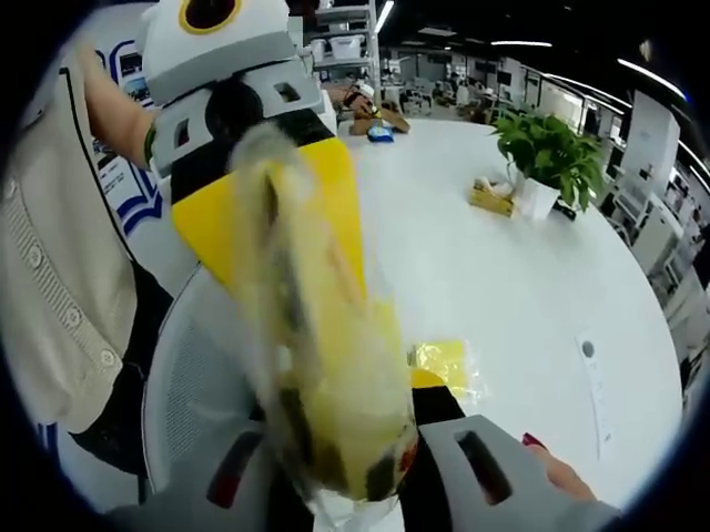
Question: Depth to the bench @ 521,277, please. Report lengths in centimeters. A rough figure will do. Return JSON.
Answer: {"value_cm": 42}

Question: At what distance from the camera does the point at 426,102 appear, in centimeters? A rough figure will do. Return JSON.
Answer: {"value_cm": 444}

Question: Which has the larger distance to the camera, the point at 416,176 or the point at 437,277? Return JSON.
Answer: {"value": "point at 416,176"}

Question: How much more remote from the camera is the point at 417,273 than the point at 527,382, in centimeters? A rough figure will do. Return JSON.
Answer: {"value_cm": 19}

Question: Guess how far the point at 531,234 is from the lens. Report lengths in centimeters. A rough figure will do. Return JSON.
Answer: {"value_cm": 51}

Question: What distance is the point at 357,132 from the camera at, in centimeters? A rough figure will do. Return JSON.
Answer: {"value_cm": 112}

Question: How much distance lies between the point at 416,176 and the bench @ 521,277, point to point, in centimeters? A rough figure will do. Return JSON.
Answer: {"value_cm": 49}

